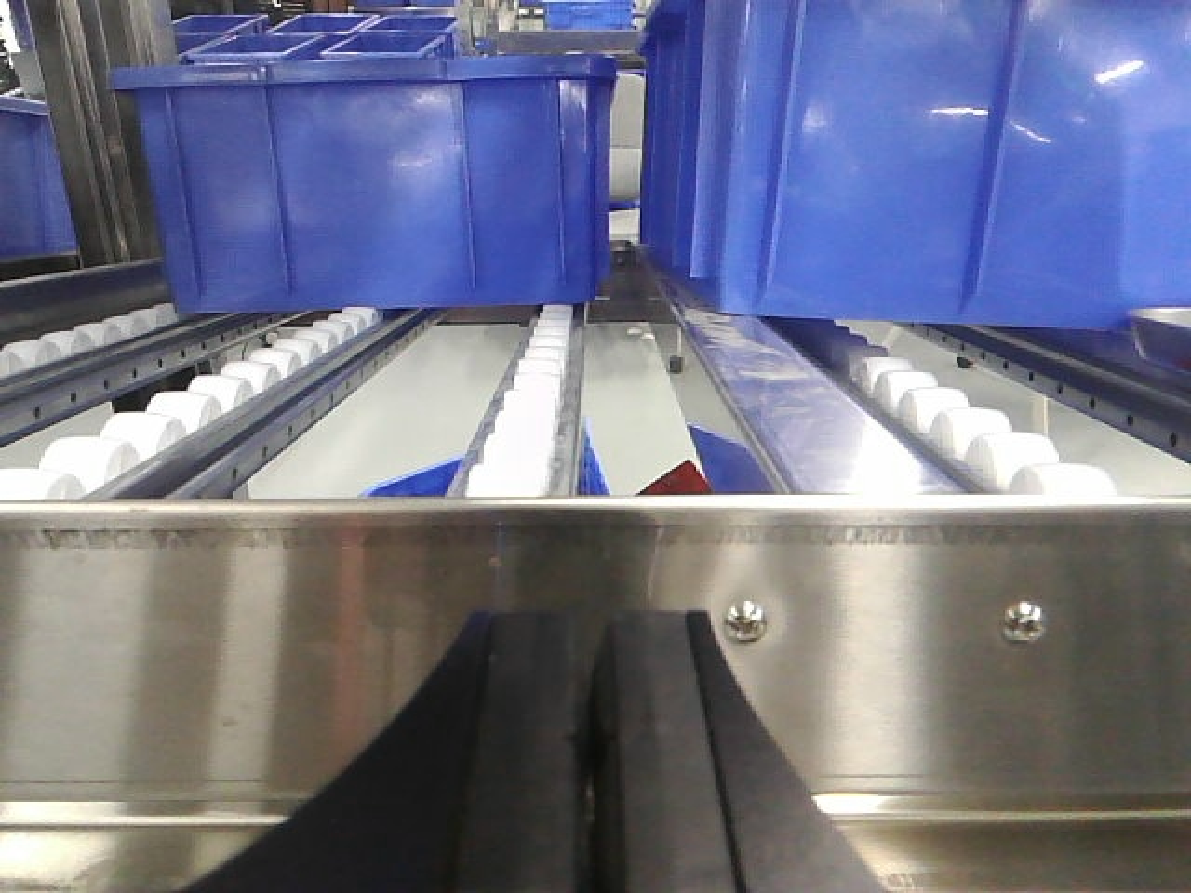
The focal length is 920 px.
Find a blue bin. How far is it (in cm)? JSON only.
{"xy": [332, 185], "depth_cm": 66.0}
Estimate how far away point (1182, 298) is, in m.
0.456
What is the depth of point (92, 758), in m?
0.204
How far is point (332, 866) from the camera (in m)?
0.067
